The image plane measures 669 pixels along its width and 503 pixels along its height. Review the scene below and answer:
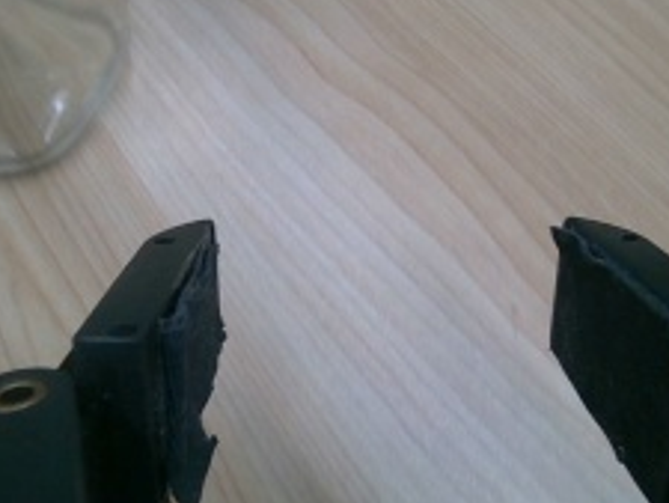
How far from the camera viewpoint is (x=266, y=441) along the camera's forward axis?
153 mm

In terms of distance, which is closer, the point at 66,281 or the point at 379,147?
the point at 66,281

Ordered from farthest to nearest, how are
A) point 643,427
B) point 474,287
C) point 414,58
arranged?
point 414,58
point 474,287
point 643,427

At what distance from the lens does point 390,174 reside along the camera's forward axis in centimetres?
19.8

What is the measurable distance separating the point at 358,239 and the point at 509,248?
4.7 centimetres

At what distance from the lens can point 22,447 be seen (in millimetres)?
59

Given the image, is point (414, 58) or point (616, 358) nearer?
point (616, 358)

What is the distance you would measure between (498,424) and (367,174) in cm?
8.0

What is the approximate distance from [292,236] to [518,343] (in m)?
0.069

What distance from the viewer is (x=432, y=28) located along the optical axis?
23.3 centimetres

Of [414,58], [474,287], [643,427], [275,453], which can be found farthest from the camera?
[414,58]

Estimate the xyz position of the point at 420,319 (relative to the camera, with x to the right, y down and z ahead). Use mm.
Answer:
(23, 18, 176)

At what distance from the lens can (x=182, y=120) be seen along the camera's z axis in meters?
0.190

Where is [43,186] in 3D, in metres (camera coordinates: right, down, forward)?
(-0.077, -0.018, 0.170)

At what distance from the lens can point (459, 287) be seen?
0.184m

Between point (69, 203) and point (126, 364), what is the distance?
0.114 metres

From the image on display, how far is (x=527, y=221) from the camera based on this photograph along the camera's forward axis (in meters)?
0.200

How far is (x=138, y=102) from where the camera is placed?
0.623ft

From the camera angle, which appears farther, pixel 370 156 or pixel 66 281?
pixel 370 156

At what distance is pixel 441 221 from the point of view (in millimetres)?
193

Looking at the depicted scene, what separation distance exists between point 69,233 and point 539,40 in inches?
7.12

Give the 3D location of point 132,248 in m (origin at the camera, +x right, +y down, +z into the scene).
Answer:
(-0.053, -0.001, 0.168)

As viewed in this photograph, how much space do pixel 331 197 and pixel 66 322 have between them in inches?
3.09
